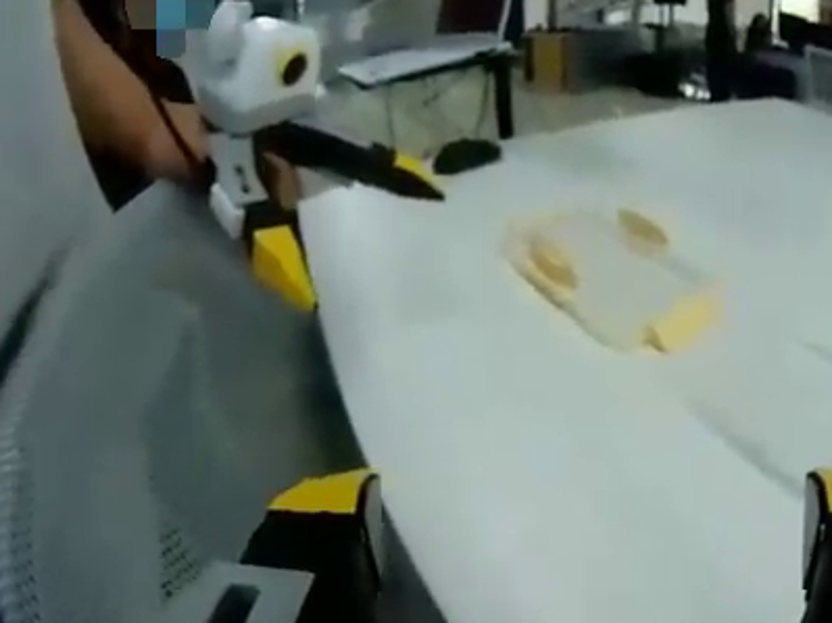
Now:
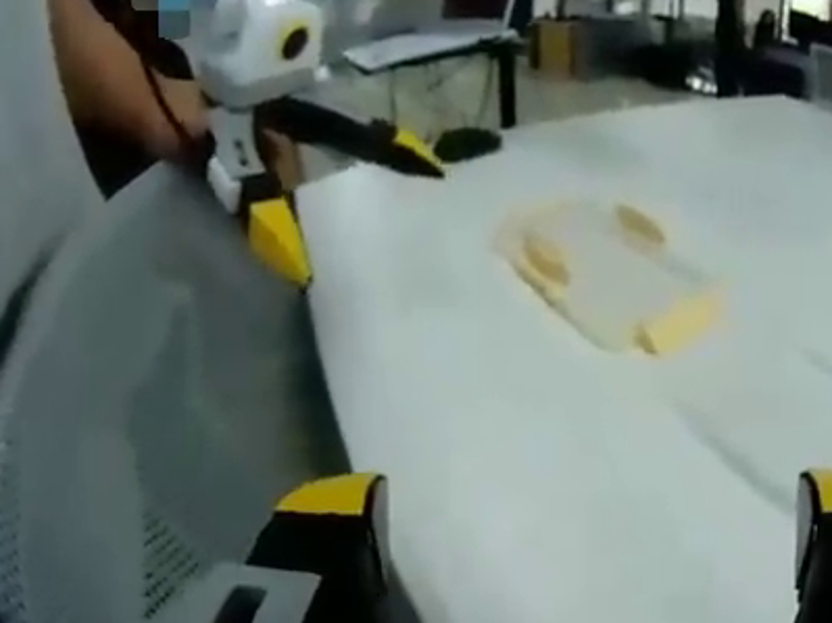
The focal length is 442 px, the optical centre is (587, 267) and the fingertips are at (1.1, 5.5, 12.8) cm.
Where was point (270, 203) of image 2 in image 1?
[273, 229]
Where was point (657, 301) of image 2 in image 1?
[661, 300]
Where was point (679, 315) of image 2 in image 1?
[680, 313]
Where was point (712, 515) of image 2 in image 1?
[724, 504]
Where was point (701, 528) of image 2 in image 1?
[715, 517]
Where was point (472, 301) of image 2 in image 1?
[478, 307]
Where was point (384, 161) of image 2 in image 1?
[384, 184]
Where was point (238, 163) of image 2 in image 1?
[240, 190]
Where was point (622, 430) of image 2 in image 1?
[634, 425]
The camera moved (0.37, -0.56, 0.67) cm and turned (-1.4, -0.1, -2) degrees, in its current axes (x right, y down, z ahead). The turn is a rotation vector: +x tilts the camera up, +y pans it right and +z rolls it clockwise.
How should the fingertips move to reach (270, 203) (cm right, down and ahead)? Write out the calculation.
Same point in image 1: (273, 229)
Lens distortion: too large to triangulate
Depth ~ 18.3 cm
Right of the camera ~ -16.3 cm
Down from the camera ~ -3.3 cm
Offset = (right, down, depth) - fingertips = (-16.3, -3.3, 18.3) - (1.1, 5.5, 12.8) = (-17.4, -8.8, 5.5) cm
Is that point where the fingertips would close? no
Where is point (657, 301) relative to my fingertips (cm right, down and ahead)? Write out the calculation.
Same point in image 1: (661, 300)
Lens distortion: small
With the camera's turn undone = (661, 300) rotated by (1.4, 0.1, 2) degrees = (661, 292)
Shift in y = 292 - 301 = -9 px, too small to triangulate
Depth ~ 32.5 cm
Right of the camera = (x - centre x) * depth / focal length = (657 - 587) * 32.5 / 442 = 5.1 cm
Down from the camera = (y - centre y) * depth / focal length = (301 - 267) * 32.5 / 442 = 2.5 cm
Offset = (right, down, depth) - fingertips = (5.1, 2.5, 32.5) - (1.1, 5.5, 12.8) = (4.0, -3.0, 19.7) cm
Is that point where the fingertips would close? no
